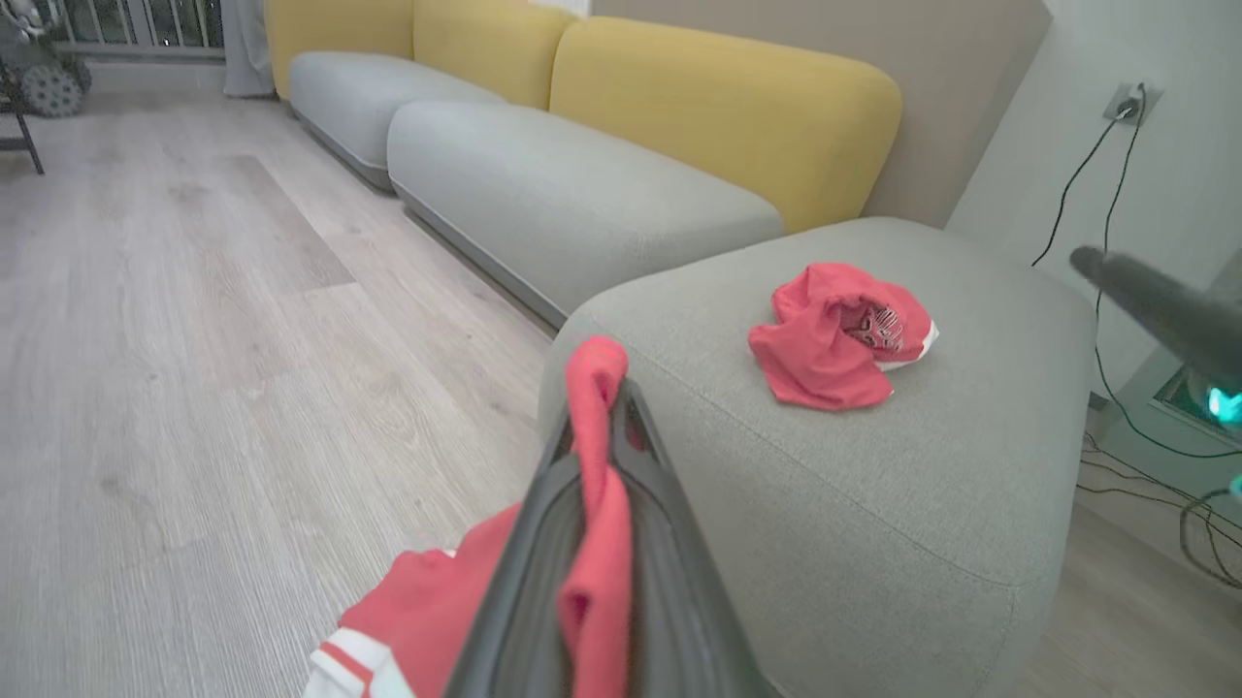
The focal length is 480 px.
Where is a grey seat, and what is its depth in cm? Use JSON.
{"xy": [351, 88], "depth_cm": 162.8}
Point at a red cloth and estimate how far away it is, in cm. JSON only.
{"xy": [851, 326], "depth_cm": 46.4}
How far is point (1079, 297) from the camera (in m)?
0.977
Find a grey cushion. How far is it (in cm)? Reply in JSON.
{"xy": [881, 512], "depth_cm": 38.6}
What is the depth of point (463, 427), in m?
0.832
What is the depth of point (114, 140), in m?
1.728
